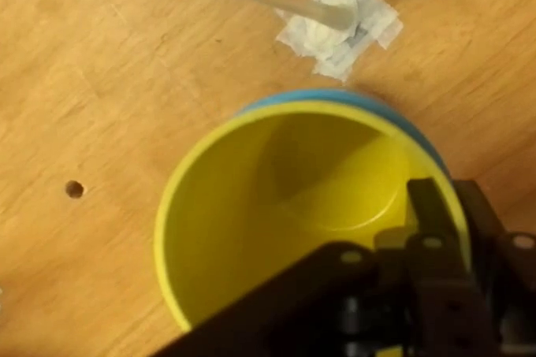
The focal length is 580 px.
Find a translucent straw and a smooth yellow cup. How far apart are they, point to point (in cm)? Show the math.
Translucent straw: pixel (336, 16), depth ≈ 22.9 cm
Smooth yellow cup: pixel (290, 183), depth ≈ 23.0 cm
Difference in the image plane ≈ 6.9 cm
Depth difference = 23.0 - 22.9 = 0.1 cm
Distance = sqrt(difference in the image plane^2 + depth difference^2) = sqrt(6.9^2 + 0.1^2) = 6.9 cm
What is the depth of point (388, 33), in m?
0.241
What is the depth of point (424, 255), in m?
0.123
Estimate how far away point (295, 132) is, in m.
0.223
